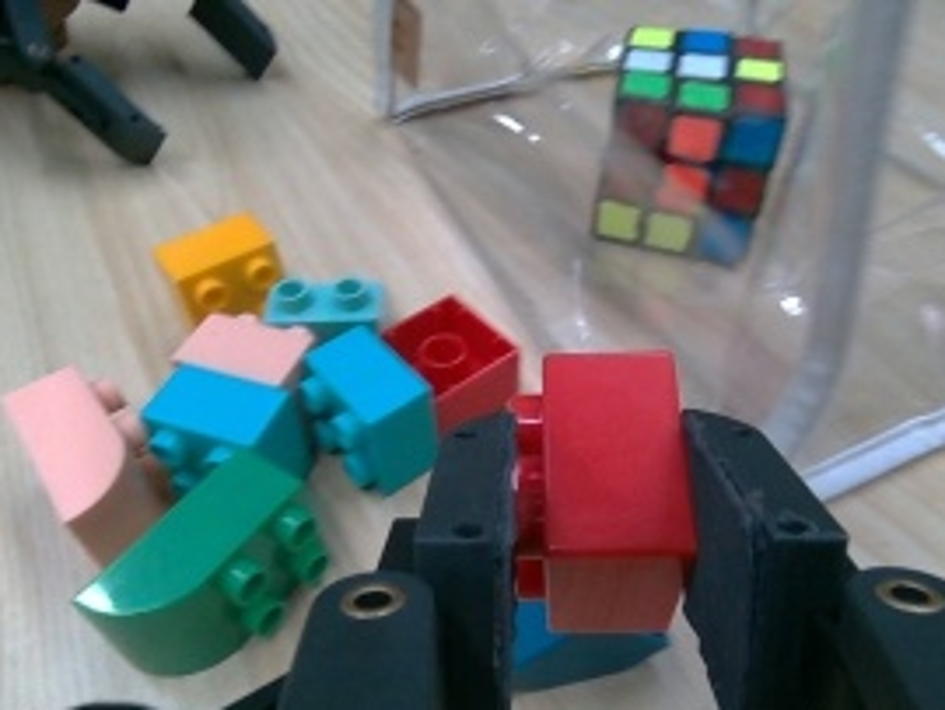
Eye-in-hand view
<question>Suppose scene points in front of the lens get negative z values. Which object's z is the minimum of the two, the green curved brick near column 187, row 596 or the colour puzzle cube near column 701, row 78?
(A) the green curved brick
(B) the colour puzzle cube</question>
<answer>(B)</answer>
<question>Which direction, right or left from the camera's perspective, does the green curved brick near column 187, row 596 travel if someone pushes it directly away from the colour puzzle cube near column 701, row 78?
(A) left
(B) right</question>
<answer>(A)</answer>
<question>In a depth map from this camera where larger values mean farther, would the green curved brick near column 187, row 596 have a smaller value than the colour puzzle cube near column 701, row 78?
(A) yes
(B) no</question>
<answer>(A)</answer>
<question>If a cloth were dragged sideways across the view toward the right, which would be the final one it met, the green curved brick near column 187, row 596 or the colour puzzle cube near column 701, row 78?
(A) the green curved brick
(B) the colour puzzle cube</question>
<answer>(B)</answer>
